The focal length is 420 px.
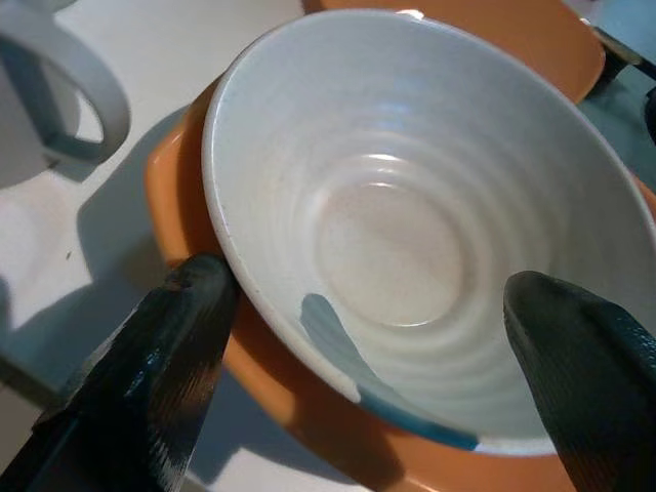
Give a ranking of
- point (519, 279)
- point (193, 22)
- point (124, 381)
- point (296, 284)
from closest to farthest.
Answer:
point (124, 381) < point (519, 279) < point (296, 284) < point (193, 22)

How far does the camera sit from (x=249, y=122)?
127 millimetres

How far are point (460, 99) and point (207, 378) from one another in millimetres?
146

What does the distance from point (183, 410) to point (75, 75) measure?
9.6cm

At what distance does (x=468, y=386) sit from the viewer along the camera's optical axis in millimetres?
130

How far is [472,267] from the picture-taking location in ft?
0.567

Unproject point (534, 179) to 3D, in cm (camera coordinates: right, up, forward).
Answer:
(8.3, 2.7, 17.0)

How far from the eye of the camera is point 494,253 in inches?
6.80

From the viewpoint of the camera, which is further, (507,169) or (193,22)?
(193,22)

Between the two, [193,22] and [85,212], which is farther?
[193,22]

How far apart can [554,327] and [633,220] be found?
0.094 m

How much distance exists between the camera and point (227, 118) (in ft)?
0.373

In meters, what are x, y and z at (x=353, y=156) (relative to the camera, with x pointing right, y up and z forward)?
(0.009, 0.037, 0.172)

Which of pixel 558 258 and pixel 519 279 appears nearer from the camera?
pixel 519 279

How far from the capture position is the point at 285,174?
15.0 centimetres

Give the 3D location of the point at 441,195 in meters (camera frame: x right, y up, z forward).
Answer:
(0.047, 0.022, 0.181)

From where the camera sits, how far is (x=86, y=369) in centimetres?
6.1

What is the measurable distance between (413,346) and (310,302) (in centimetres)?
4.2

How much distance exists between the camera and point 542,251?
16.6 centimetres

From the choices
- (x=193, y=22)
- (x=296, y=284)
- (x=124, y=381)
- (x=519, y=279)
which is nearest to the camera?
(x=124, y=381)

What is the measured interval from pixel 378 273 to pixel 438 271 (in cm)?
2.7

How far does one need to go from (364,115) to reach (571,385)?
4.88 inches

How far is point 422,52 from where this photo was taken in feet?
0.529
